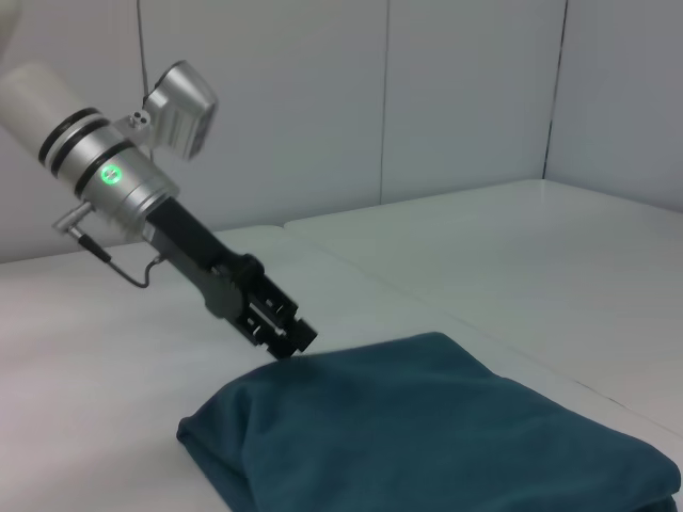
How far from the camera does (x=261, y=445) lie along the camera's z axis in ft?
1.534

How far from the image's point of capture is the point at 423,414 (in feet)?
1.686

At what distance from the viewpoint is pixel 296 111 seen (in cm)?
96.3

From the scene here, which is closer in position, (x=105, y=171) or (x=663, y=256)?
(x=105, y=171)

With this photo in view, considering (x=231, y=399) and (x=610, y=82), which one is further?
(x=610, y=82)

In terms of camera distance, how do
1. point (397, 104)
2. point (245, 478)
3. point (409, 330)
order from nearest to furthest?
1. point (245, 478)
2. point (409, 330)
3. point (397, 104)

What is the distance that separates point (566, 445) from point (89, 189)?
1.294 ft

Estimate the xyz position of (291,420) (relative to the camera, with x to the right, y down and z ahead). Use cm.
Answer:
(-4.3, 12.5, 49.8)

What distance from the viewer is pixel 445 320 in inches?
26.67

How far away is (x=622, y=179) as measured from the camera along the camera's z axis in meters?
1.130

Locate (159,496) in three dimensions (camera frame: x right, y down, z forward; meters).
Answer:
(-0.120, 0.153, 0.418)

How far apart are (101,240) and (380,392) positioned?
1.668 feet

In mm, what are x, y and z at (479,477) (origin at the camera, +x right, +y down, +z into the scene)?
(89, 149, 442)

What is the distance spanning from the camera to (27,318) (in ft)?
2.158

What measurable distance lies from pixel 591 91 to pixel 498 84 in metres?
0.161

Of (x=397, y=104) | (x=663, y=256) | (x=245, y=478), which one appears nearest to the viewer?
(x=245, y=478)

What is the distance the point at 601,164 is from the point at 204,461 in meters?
0.947

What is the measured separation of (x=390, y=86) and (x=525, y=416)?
0.657 meters

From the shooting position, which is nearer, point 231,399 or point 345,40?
point 231,399

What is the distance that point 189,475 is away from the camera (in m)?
0.438

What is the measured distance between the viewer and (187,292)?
0.732 metres

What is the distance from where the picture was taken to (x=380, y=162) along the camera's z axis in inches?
42.33

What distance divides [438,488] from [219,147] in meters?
0.629
